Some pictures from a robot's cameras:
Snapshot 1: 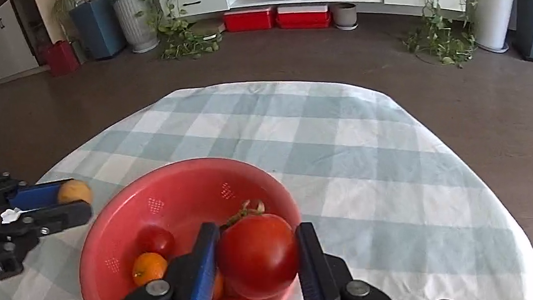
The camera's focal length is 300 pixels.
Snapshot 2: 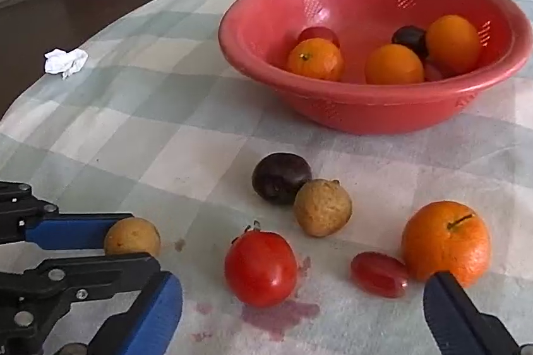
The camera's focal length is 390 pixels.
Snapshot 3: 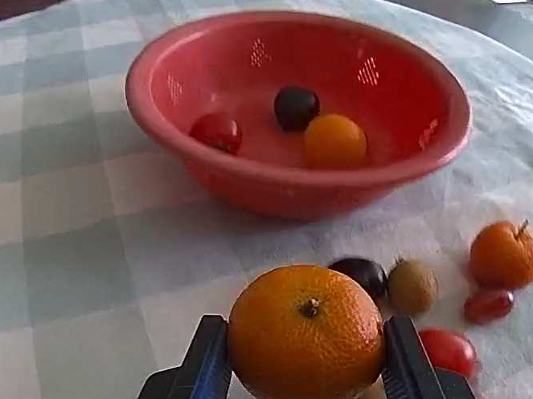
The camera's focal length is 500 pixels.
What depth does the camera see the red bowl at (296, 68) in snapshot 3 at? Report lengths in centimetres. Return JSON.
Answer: {"value_cm": 36.0}
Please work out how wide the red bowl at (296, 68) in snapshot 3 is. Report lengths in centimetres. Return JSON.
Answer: {"value_cm": 18.2}
